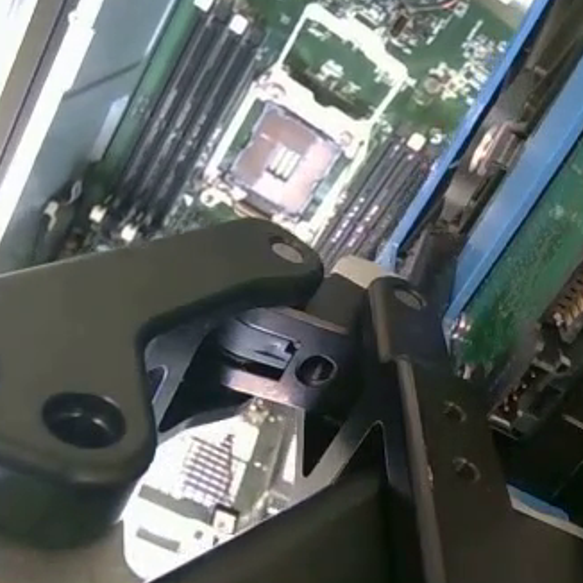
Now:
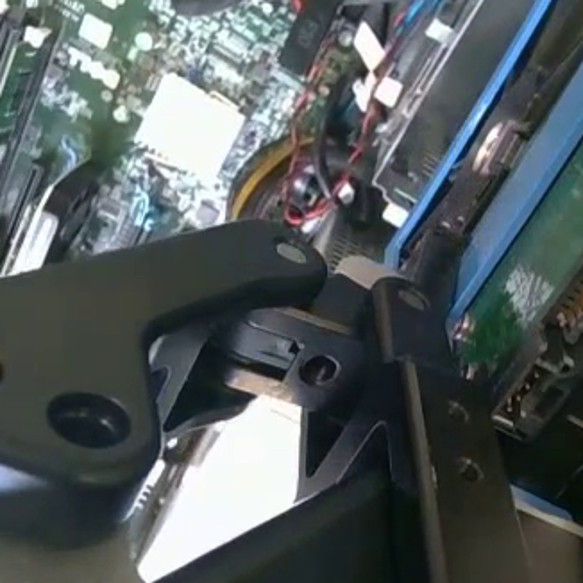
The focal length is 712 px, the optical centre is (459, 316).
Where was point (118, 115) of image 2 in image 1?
hidden
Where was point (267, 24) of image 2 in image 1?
out of view
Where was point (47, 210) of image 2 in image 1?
hidden
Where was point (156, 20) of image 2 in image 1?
hidden
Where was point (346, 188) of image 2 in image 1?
out of view
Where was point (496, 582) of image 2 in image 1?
on the gripper
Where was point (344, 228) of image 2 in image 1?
out of view
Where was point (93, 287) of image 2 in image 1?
on the gripper
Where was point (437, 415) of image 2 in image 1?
on the gripper
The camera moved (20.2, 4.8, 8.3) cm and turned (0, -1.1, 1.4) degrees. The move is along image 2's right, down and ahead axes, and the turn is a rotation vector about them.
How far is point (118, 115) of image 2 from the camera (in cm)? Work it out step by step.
Same point in image 1: hidden, so can't triangulate
Estimated depth ≈ 38.6 cm
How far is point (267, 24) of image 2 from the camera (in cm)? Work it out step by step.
Same point in image 1: out of view, so can't triangulate
Estimated depth ≈ 36.9 cm
